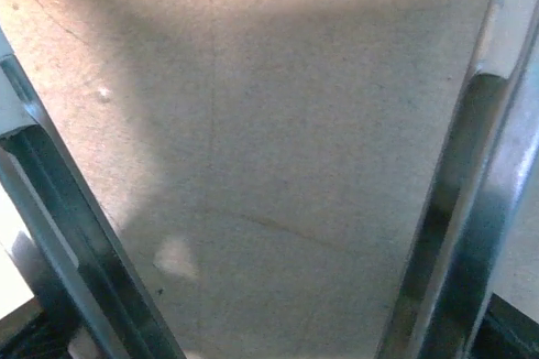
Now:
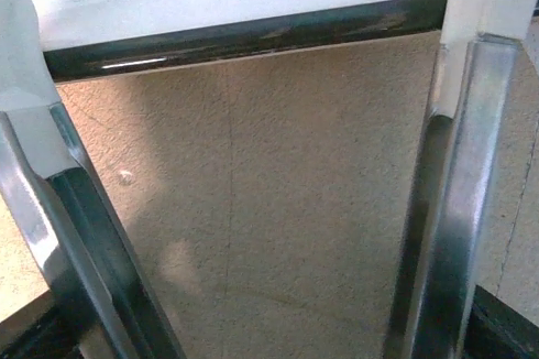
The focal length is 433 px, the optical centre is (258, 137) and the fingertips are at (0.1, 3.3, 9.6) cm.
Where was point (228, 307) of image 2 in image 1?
[207, 229]
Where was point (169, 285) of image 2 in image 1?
[147, 205]
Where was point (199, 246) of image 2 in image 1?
[179, 166]
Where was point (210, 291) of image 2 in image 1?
[189, 212]
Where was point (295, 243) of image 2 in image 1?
[277, 165]
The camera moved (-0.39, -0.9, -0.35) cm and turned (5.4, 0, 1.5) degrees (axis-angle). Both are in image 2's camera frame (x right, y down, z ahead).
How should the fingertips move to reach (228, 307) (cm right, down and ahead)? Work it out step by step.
In image 1: (207, 229)
Lens distortion: small
Without the rotation = (207, 229) rotated by (-5.4, 0, -1.5) degrees = (209, 274)
Disparity in y = 274 - 307 = -33 px
Pixels from centre = 274 - 137 = 137 px
Depth = (focal length · move down - pixels from centre · move ahead) / disparity = (433 · (-0.9) - 137 · (-0.35)) / (-33) = (-389.7 - (-47.95)) / (-33) = -341.75 / (-33) = 10.4 cm
Right of the camera = (x - centre x) · depth / focal length = (228 - 258) · 10.4 / 433 = -0.7 cm
Down from the camera = (y - centre y) · depth / focal length = (307 - 137) · 10.4 / 433 = 4.1 cm
From the fingertips = (right, down, depth) - fingertips = (-0.7, 4.1, 10.4) - (0.1, 3.3, 9.6) = (-0.8, 0.8, 0.8) cm
Is that point where the fingertips would close? maybe
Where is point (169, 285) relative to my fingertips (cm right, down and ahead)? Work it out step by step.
In image 1: (147, 205)
Lens distortion: small
Without the rotation = (147, 205) rotated by (-5.4, 0, -1.5) degrees = (147, 251)
Disparity in y = 251 - 285 = -34 px
Pixels from centre = 251 - 137 = 114 px
Depth = (focal length · move down - pixels from centre · move ahead) / disparity = (433 · (-0.9) - 114 · (-0.35)) / (-34) = (-389.7 - (-39.9)) / (-34) = -349.8 / (-34) = 10.3 cm
Right of the camera = (x - centre x) · depth / focal length = (169 - 258) · 10.3 / 433 = -2.1 cm
Down from the camera = (y - centre y) · depth / focal length = (285 - 137) · 10.3 / 433 = 3.5 cm
From the fingertips = (right, down, depth) - fingertips = (-2.1, 3.5, 10.3) - (0.1, 3.3, 9.6) = (-2.2, 0.2, 0.7) cm
Is that point where the fingertips would close? maybe
